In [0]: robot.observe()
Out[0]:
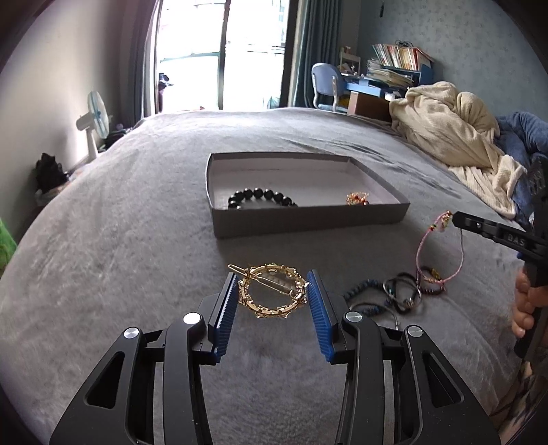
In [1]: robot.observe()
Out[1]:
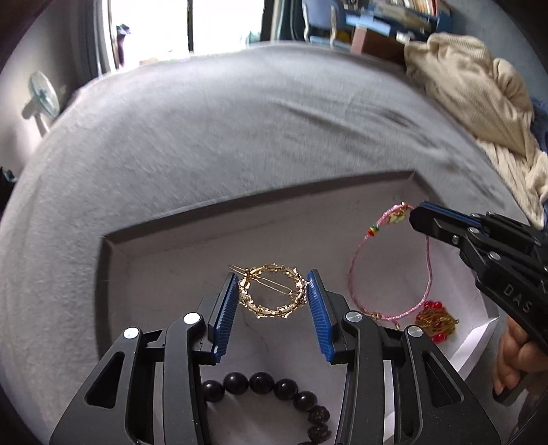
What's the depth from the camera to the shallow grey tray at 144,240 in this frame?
roughly 4.9 in
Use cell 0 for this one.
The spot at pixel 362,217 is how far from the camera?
roughly 10.3 in
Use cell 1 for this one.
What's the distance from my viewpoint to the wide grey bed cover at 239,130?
roughly 9.6 in
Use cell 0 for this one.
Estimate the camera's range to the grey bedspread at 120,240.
roughly 7.8 in
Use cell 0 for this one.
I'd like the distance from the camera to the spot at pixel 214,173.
roughly 13.7 in
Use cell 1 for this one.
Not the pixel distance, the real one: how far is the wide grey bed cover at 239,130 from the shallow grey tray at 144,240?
roughly 7.2 in
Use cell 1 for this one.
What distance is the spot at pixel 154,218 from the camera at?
roughly 4.7 in
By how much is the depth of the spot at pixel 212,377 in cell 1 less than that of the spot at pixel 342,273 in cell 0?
3.9 in
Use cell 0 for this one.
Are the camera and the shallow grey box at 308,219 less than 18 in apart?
yes
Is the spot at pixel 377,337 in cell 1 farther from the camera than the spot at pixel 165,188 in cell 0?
no
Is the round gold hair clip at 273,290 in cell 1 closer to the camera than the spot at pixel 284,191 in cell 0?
yes
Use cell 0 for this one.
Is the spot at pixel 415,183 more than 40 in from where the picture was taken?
no
